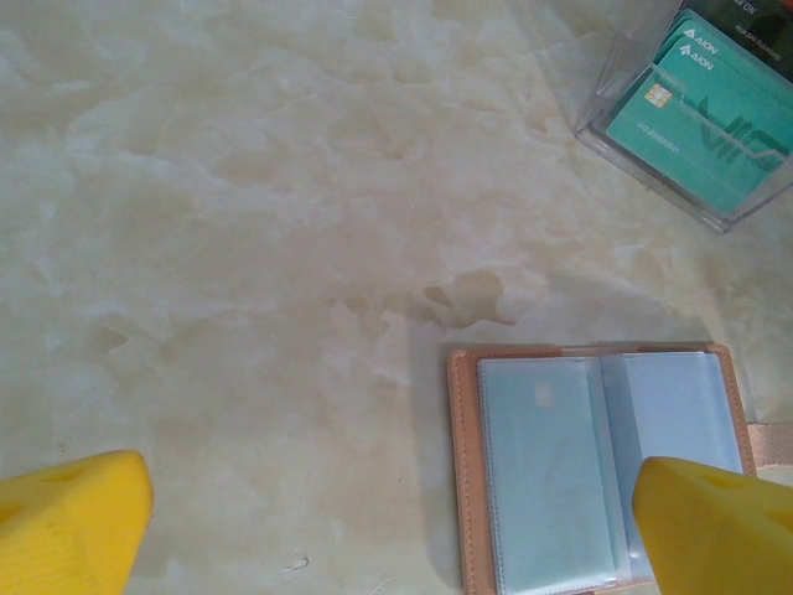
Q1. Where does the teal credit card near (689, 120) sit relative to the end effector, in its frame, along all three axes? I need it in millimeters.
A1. right: 155, then up: 46, then forward: 200

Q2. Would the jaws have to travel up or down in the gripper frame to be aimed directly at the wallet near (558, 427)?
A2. down

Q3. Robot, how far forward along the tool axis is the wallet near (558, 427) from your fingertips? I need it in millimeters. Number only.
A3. 97

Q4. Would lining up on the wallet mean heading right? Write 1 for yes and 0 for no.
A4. 1

